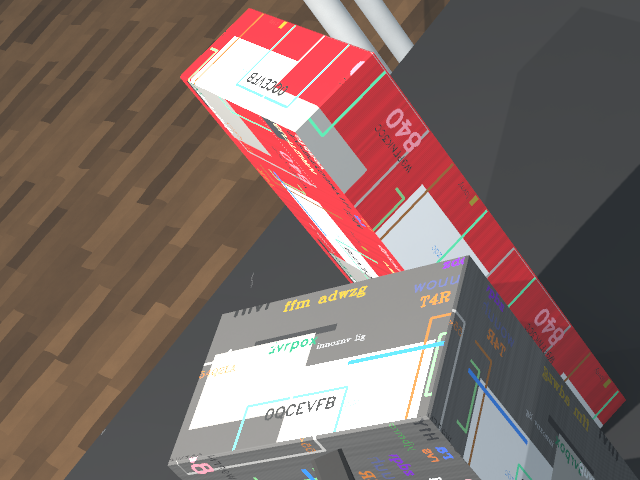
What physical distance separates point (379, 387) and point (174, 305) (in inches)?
63.58

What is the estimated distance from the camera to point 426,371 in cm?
44.5

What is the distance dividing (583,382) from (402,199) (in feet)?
0.397

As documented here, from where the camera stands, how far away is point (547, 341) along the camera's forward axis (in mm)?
601

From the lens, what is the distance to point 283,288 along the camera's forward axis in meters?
0.815

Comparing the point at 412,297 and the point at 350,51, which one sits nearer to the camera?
the point at 412,297

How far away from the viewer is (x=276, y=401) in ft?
1.555

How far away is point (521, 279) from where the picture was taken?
586 millimetres

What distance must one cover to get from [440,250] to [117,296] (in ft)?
5.301

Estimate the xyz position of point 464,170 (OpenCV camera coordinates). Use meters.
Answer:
(0.072, -0.035, 0.797)

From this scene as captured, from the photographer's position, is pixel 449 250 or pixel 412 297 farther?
pixel 449 250

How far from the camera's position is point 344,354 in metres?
0.471

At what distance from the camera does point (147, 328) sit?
2.053m

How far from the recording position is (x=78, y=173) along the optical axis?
2456 millimetres

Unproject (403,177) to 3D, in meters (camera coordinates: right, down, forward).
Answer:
(0.028, -0.021, 0.547)

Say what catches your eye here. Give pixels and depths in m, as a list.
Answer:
- box (372, 175): 0.540 m

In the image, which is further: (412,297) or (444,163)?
(444,163)

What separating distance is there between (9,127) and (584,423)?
2.302 m
